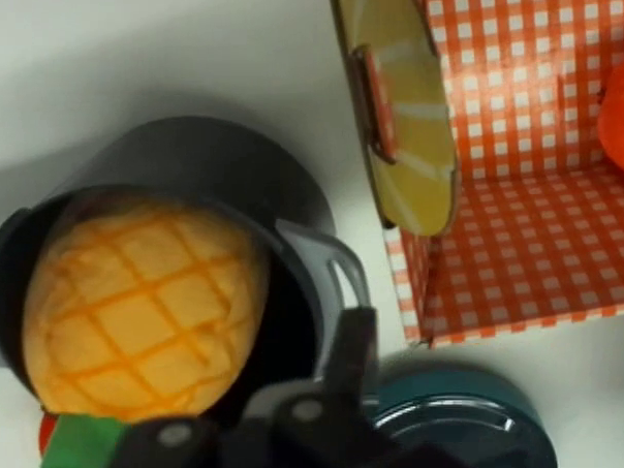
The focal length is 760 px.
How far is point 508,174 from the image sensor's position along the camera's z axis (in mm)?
326

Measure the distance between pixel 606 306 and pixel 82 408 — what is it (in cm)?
18.1

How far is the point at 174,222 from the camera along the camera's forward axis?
26.7 centimetres

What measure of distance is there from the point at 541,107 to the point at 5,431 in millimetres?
299

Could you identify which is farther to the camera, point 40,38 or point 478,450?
point 478,450

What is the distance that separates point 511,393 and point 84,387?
197mm

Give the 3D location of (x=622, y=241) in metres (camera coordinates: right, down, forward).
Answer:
(0.117, 0.003, 0.272)

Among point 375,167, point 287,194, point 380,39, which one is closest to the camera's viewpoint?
point 380,39

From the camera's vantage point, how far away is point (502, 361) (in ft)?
1.218

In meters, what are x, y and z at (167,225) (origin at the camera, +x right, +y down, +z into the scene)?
(-0.047, -0.003, 0.266)

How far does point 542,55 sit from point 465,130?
0.147 feet

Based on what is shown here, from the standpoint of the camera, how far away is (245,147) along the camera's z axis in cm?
29.2

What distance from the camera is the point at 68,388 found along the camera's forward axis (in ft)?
0.871

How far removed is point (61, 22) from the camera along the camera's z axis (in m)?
0.317

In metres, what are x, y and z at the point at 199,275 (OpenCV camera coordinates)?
(-0.037, 0.014, 0.266)

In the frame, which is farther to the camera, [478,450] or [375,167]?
[478,450]

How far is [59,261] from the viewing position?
268 mm

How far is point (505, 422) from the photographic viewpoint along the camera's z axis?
0.347m

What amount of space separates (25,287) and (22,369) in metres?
0.029

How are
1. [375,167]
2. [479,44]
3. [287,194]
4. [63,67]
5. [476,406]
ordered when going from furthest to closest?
[476,406] > [63,67] > [479,44] > [287,194] > [375,167]

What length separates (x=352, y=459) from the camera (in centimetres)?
10.1

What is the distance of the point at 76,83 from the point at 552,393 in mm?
266
